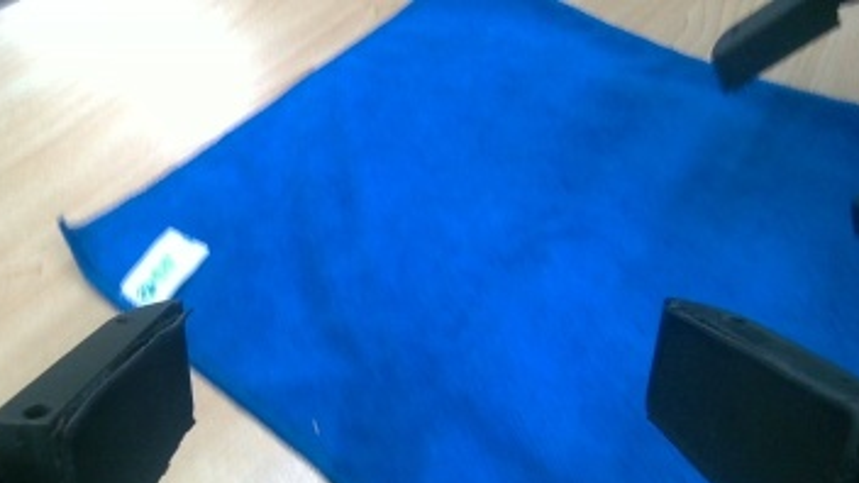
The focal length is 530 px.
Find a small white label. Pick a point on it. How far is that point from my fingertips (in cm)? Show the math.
Where the fingertips would meet: pixel (410, 323), depth: about 11.2 cm
Small white label: pixel (176, 254), depth: about 21.8 cm
Forward = object depth - fingertip depth = 21.8 - 11.2 = 10.6 cm
Right of the fingertips: about -8.6 cm
Down from the fingertips: about -2.2 cm
Straight-line distance = sqrt(forward^2 + right^2 + down^2) = sqrt(10.6^2 + (-8.6)^2 + (-2.2)^2) = 13.8 cm
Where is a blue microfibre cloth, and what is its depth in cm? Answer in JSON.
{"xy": [511, 179], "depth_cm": 24.3}
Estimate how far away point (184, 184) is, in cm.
23.9
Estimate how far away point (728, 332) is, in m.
0.080
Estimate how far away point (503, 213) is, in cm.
23.1
